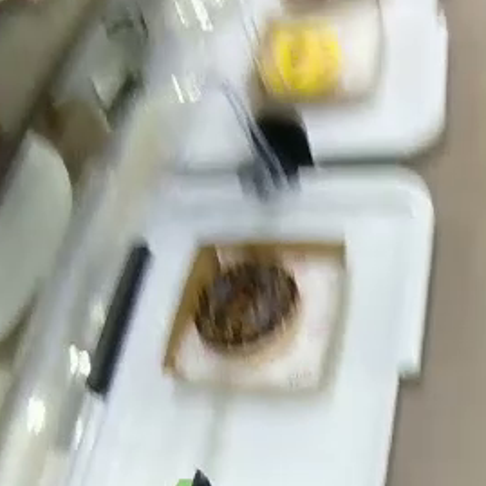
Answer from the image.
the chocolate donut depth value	540 millimeters
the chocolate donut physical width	90 millimeters
